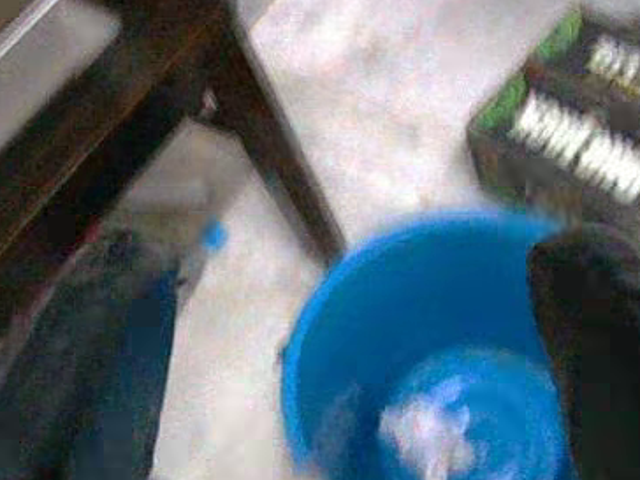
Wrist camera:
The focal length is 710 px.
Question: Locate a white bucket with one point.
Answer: not in the image

